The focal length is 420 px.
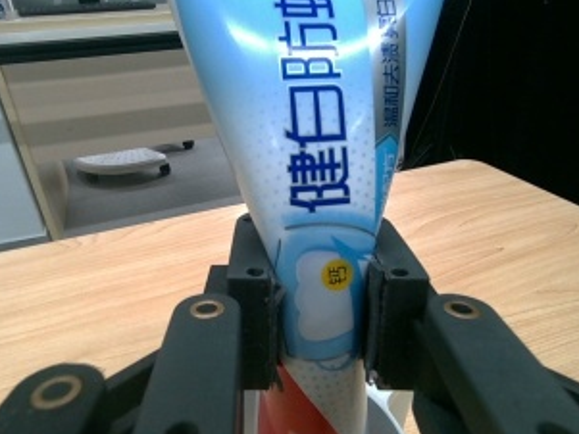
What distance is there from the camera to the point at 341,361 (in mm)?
87

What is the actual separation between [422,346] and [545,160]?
1.43 metres

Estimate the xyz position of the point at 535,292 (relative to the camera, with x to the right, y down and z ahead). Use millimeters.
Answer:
(192, 59, 334)

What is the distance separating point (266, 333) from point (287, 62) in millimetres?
52

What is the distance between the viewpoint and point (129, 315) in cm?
31.3

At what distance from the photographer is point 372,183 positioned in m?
0.08

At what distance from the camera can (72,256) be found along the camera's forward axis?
38.2 cm

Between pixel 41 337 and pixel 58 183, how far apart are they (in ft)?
5.17

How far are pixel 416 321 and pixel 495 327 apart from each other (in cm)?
1.4

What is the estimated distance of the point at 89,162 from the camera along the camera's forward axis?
1.84 meters

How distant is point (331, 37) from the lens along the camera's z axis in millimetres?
80

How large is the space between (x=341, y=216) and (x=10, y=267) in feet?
1.28

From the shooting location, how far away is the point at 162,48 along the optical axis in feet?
3.34

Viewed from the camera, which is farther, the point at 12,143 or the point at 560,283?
the point at 12,143

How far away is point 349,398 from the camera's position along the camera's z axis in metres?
0.09

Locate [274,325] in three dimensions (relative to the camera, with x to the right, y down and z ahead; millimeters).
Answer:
(-3, 21, 82)

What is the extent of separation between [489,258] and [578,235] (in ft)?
0.34

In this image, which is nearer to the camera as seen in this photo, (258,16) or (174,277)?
(258,16)

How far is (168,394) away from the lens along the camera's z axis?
5.3 centimetres

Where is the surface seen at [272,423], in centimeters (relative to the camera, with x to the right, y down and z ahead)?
(-0.4, 4.6, 9.2)

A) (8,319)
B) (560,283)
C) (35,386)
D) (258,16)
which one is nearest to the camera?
(35,386)

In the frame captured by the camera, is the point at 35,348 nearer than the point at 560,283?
Yes

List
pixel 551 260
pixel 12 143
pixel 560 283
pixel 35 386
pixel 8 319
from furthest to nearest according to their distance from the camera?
pixel 12 143, pixel 551 260, pixel 560 283, pixel 8 319, pixel 35 386
